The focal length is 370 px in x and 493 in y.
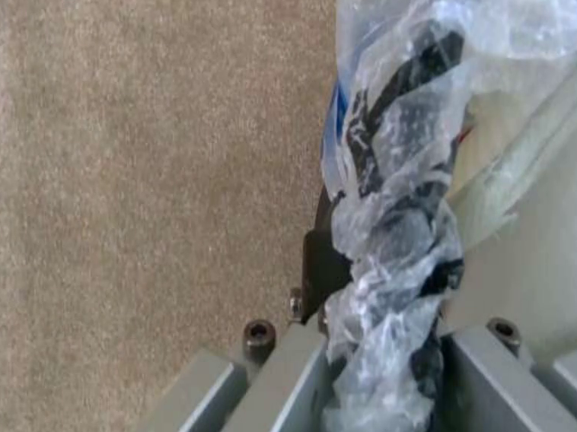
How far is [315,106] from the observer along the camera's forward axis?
1.068ft

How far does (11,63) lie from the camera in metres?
0.310

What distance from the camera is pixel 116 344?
0.295 meters

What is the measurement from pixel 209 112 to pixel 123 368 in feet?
0.551

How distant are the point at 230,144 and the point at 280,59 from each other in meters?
0.072

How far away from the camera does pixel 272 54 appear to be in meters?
0.327

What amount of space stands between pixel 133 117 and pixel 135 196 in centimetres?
4.9

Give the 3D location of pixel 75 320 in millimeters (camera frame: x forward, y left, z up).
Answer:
(295, 163, -61)

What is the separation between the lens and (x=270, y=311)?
30.7 cm

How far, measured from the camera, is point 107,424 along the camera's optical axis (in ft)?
0.951

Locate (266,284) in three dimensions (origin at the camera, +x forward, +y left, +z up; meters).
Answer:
(0.308, 0.017, -0.043)

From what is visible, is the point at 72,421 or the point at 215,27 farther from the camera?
the point at 215,27

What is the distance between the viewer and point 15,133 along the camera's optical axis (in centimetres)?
30.5

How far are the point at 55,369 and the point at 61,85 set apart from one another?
0.168m

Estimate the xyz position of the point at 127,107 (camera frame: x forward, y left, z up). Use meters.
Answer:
(0.313, 0.131, 0.066)

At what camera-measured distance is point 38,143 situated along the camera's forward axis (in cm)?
30.5

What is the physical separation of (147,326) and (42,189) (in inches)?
4.53

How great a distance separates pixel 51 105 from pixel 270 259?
0.649 feet

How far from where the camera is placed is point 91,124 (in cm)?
31.0
